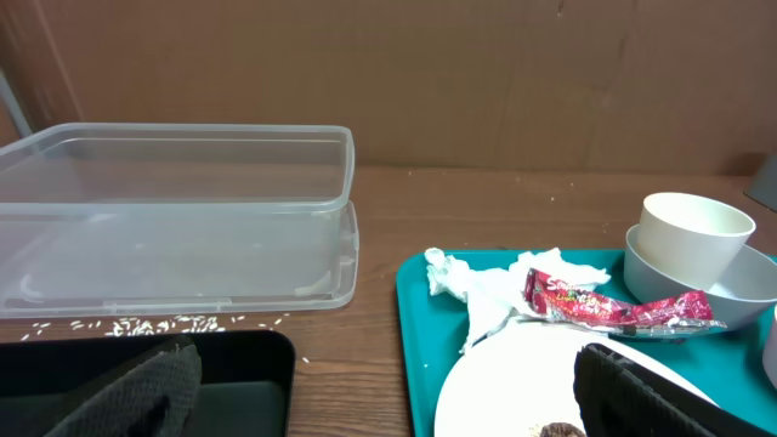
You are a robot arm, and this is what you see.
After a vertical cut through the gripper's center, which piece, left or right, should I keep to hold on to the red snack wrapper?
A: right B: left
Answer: A
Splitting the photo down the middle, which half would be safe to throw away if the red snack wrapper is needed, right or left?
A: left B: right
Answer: A
